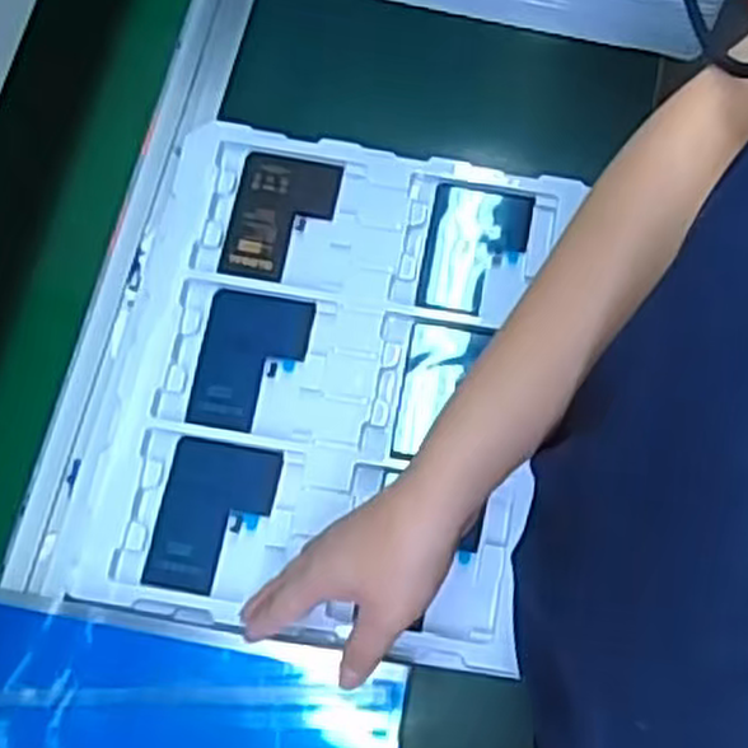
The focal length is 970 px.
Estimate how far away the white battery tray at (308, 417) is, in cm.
61.1
